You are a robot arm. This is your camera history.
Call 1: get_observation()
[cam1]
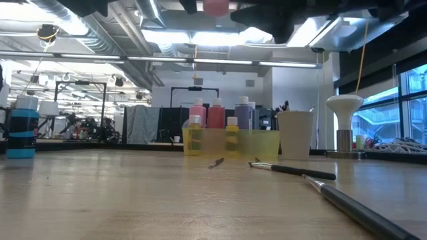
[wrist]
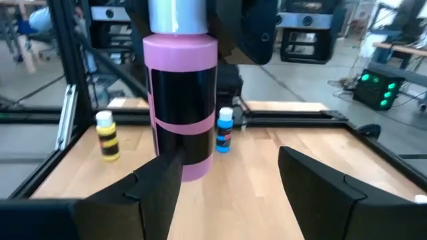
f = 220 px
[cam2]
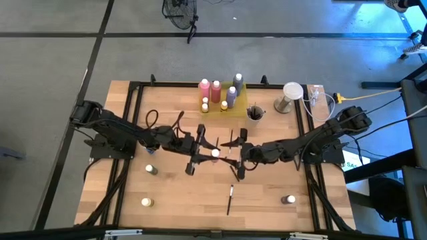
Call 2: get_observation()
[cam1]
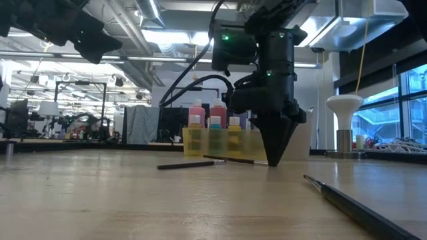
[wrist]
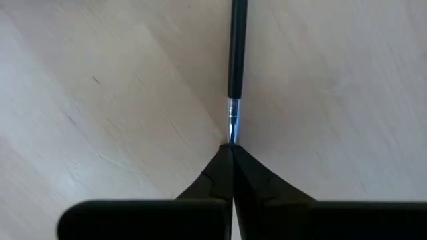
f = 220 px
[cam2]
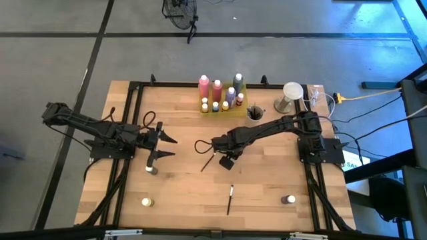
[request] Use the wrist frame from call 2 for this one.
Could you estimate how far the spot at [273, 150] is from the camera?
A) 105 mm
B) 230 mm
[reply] A)
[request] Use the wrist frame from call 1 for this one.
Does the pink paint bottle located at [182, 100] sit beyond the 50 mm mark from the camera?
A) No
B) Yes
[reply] B)
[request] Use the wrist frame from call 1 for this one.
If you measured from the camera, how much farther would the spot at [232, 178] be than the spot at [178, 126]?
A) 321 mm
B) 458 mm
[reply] A)
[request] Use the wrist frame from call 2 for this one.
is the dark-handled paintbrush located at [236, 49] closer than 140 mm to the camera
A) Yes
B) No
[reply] A)
